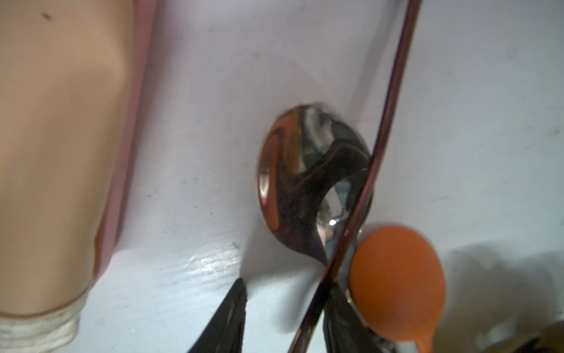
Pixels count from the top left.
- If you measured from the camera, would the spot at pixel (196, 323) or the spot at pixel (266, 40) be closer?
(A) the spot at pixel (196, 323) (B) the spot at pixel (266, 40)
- B
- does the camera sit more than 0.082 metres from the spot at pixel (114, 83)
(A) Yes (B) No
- B
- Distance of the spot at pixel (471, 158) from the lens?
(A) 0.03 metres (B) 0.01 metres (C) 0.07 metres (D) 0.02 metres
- C
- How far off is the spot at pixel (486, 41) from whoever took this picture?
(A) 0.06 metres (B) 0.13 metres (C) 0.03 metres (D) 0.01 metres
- A
